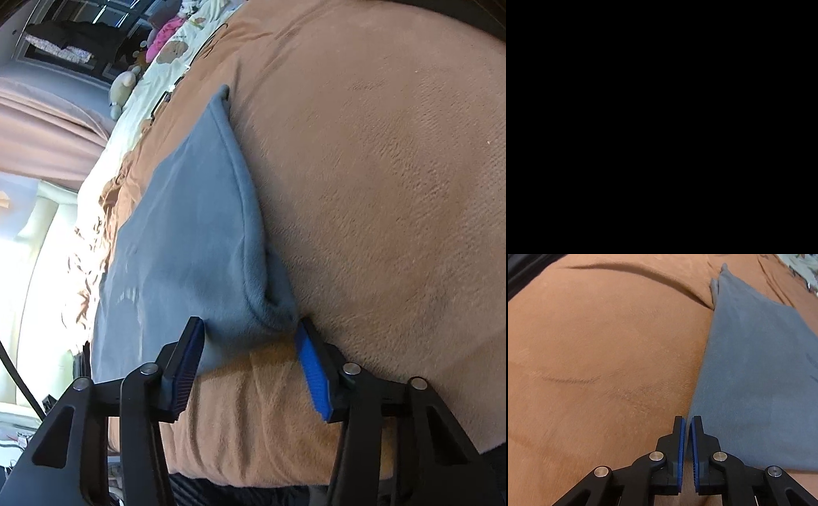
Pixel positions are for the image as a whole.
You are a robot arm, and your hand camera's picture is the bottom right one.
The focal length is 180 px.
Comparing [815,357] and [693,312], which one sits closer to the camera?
[693,312]

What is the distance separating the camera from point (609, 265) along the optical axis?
7.99 inches

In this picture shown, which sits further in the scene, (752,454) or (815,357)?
(815,357)

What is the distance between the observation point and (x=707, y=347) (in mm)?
185

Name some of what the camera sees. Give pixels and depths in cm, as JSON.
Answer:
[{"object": "grey folded garment", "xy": [771, 376], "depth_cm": 19.5}, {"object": "orange blanket", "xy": [583, 347], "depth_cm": 14.9}]

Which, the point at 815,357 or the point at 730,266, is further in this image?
the point at 730,266

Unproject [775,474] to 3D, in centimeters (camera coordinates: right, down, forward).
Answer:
(4.7, 4.2, 5.7)

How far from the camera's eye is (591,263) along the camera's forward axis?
0.655 ft

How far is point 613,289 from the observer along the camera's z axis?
0.191 m

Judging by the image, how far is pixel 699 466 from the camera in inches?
2.92

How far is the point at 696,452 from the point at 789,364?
22.9cm

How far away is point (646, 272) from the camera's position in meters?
0.213

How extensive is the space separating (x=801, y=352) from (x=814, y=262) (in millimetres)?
1614

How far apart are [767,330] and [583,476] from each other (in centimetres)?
29.8

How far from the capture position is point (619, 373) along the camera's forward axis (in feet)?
0.487

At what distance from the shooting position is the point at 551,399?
12.1 cm

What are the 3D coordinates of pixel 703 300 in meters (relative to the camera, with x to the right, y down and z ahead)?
(0.054, -0.111, 0.227)

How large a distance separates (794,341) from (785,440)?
7.89 inches
